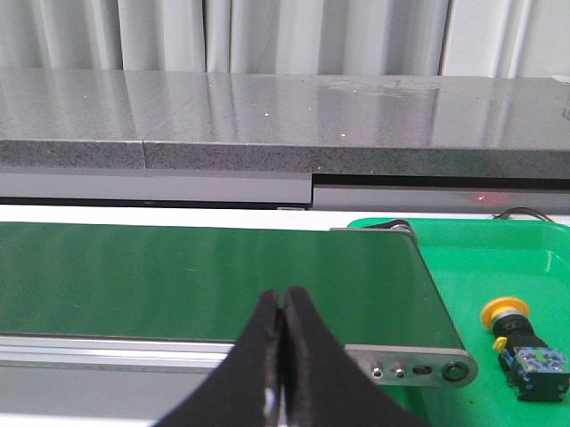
**Question:** Gripper needs to go left or right to reach the green tray at (479, 260)?
**Answer:** Pretty sure it's right.

**Question:** Compute the distance along the gripper's forward axis from the finger tips to the green tray at (479, 260). (in cm)
**Answer:** 34.2 centimetres.

